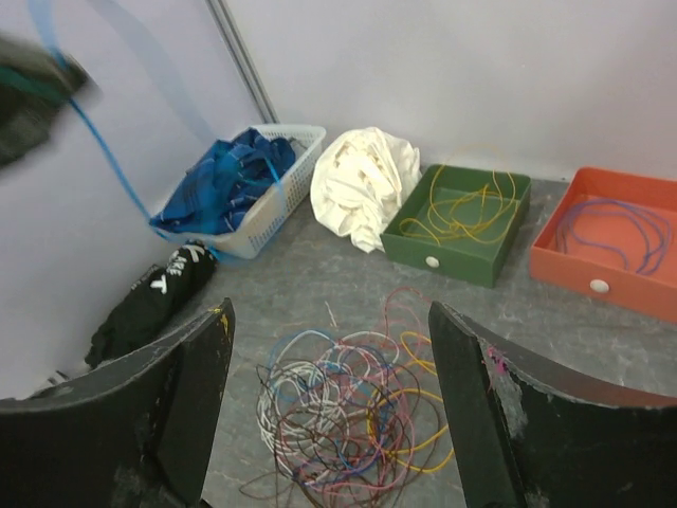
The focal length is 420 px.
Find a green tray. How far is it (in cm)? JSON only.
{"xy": [473, 261], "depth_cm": 59.6}
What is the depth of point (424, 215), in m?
0.755
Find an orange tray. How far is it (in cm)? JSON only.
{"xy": [586, 267], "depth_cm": 53.0}
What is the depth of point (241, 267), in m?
0.827
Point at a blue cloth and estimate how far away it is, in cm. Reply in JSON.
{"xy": [209, 203], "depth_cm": 70.6}
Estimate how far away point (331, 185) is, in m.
0.800
